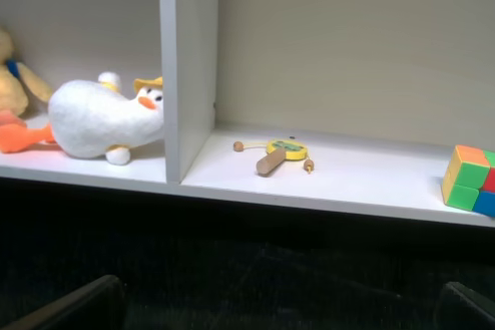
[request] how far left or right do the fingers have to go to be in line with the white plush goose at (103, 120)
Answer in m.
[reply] Just about 0.181 meters to the left.
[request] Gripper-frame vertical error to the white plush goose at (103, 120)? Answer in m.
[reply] It's 0.025 meters down in the gripper's frame.
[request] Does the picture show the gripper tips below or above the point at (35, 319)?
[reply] The gripper tips appear above the point at (35, 319) in the picture.
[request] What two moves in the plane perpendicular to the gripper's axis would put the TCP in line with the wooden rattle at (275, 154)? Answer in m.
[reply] The in-plane displacement from the gripper axis to the wooden rattle at (275, 154) amounts to 0.012 meters to the left and 0.074 meters down.
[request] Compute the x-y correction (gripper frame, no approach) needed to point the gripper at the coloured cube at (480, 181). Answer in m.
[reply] Go 0.190 meters to the right and 0.075 meters down.
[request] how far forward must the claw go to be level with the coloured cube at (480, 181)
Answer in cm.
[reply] 21.2 centimeters.
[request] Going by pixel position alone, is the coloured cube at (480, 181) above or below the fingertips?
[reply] The coloured cube at (480, 181) appears above the fingertips in the image.
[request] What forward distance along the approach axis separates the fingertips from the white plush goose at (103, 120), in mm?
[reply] About 238 millimeters.
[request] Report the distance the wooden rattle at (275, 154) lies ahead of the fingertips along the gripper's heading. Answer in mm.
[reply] The wooden rattle at (275, 154) is 269 millimeters ahead.
